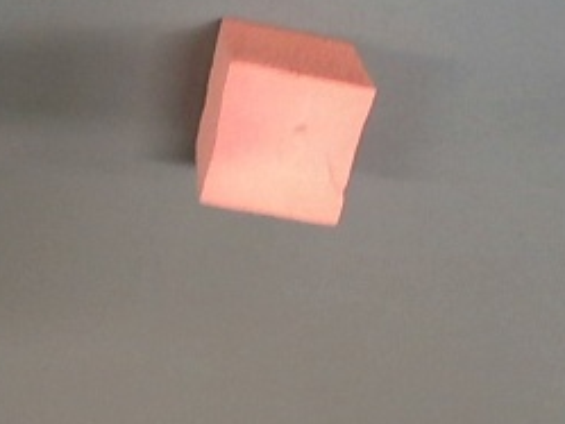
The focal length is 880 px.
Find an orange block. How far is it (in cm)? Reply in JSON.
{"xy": [282, 121], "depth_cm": 35.0}
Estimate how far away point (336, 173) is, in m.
0.358
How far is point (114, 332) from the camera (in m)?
0.460
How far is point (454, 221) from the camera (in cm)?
43.2
